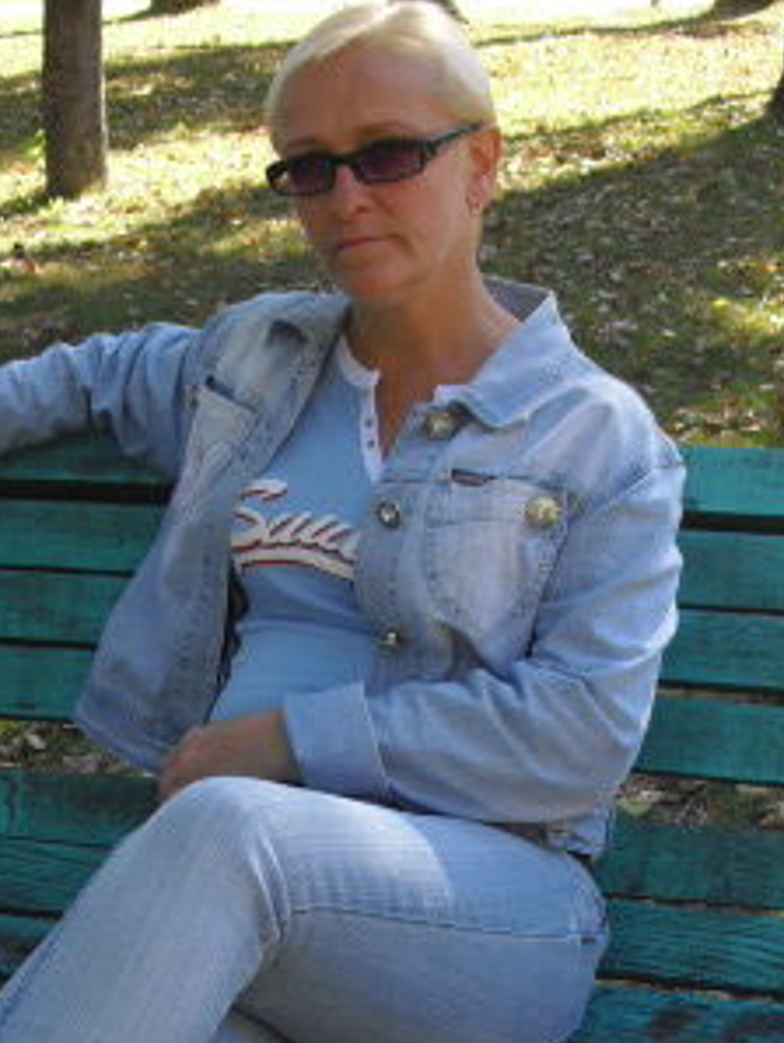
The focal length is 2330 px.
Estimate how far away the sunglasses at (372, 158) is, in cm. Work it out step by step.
Endpoints: (266, 168), (478, 132)
True size ≈ 17.7 cm
Size in pixels = √((478 - 266)² + (168 - 132)²) = 215 px
Depth = focal length · true size / size in pixels = 2330 · 17.7 / 215 = 191.8 cm
